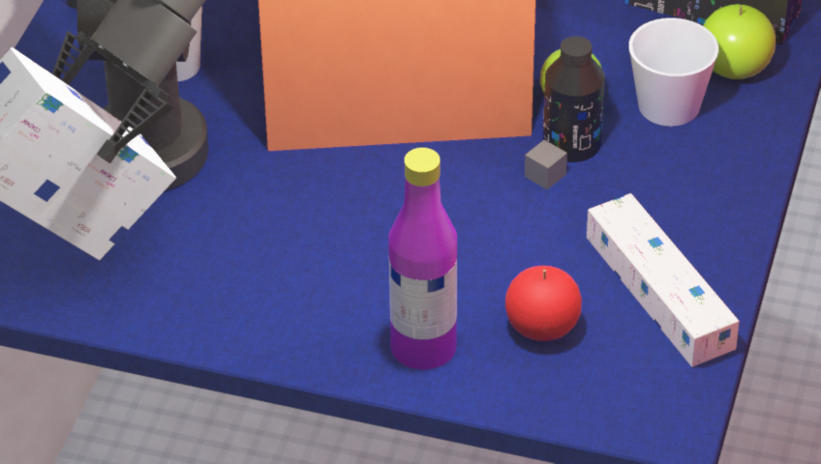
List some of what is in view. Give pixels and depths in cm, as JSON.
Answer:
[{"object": "cup", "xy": [672, 69], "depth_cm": 266.9}, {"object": "bottle", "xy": [423, 270], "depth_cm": 231.9}]

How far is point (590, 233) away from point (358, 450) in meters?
0.965

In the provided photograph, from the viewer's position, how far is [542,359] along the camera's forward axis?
2.417 metres

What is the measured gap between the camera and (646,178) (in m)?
2.587

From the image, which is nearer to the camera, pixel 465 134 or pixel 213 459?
pixel 465 134

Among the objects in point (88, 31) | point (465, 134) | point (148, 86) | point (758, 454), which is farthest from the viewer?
point (758, 454)

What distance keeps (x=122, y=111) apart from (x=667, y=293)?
549 millimetres

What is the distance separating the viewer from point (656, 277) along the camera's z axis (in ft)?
7.990

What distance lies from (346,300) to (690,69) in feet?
1.473

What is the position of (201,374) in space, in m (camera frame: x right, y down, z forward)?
(-0.189, 0.130, 2.418)

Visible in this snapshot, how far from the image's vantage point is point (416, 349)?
239.1cm

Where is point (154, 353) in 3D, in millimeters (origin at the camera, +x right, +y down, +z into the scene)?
(-233, 111, 2426)

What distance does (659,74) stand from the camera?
8.468 ft

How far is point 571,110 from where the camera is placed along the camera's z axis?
8.388 feet

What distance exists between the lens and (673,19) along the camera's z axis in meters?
2.638

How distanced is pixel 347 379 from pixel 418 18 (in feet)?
1.181

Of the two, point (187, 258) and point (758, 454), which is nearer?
point (187, 258)

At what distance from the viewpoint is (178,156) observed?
8.411ft
